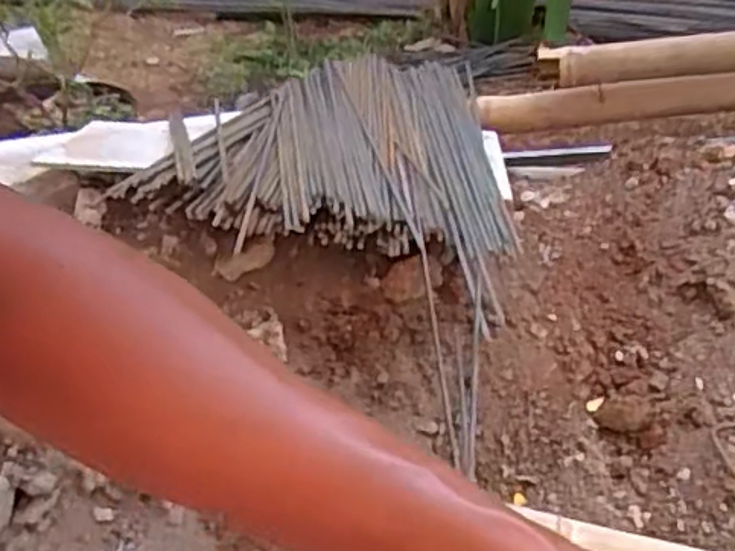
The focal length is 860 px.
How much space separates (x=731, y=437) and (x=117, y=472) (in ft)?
3.551

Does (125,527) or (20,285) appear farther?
(125,527)

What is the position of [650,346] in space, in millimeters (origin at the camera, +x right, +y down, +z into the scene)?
(460, 115, 1376)

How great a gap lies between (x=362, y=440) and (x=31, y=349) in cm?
13.1

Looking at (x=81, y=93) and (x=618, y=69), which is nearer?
(x=618, y=69)

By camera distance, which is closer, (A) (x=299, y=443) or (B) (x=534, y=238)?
(A) (x=299, y=443)

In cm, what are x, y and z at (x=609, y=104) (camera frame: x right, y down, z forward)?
(48.1, -34.0, 168.7)

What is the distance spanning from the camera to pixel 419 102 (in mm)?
1765

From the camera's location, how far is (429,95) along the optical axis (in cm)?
178.4

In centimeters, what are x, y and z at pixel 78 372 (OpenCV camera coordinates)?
(-10.9, 3.7, 32.7)

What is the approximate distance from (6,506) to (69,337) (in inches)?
39.33

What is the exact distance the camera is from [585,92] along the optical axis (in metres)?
1.675

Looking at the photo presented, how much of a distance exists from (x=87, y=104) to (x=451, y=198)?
1438mm

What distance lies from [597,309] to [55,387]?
1.185 m

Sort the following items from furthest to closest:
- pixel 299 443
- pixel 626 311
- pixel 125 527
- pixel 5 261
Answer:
1. pixel 626 311
2. pixel 125 527
3. pixel 299 443
4. pixel 5 261

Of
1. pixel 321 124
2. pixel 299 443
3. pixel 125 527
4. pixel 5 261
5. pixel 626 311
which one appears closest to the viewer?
pixel 5 261

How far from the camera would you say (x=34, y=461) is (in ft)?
3.972

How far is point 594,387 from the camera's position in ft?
4.353

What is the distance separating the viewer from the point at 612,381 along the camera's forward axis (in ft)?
4.360

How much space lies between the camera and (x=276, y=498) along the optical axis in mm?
342

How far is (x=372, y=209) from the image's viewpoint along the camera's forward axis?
47.63 inches

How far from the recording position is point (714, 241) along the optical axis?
1.401 meters

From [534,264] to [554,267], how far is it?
33 mm
